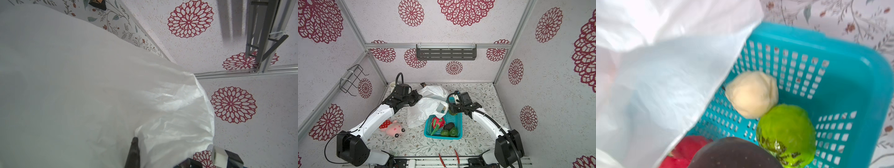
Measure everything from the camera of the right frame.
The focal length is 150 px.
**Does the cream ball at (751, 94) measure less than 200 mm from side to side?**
Yep

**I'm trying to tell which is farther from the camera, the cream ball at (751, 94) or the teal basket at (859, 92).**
The cream ball

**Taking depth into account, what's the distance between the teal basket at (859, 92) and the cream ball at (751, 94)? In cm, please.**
11.1 cm

